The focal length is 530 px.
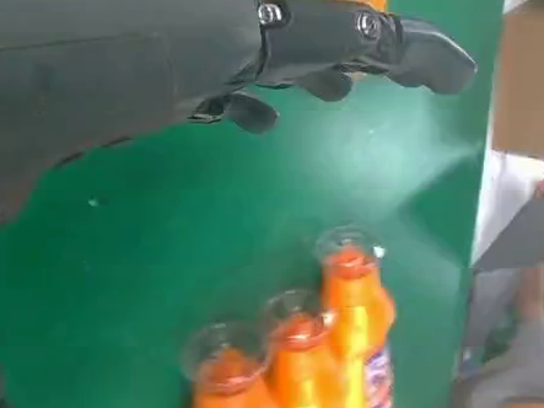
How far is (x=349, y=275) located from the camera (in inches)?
17.73

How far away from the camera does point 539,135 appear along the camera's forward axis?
71.0 cm

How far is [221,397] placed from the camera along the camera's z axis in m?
0.347

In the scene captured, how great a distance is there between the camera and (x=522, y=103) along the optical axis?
71.0 cm

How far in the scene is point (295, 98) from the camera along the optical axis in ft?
1.303

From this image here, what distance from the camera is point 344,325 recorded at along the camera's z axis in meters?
0.451

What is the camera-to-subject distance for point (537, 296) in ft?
3.665

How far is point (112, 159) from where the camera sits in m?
0.296
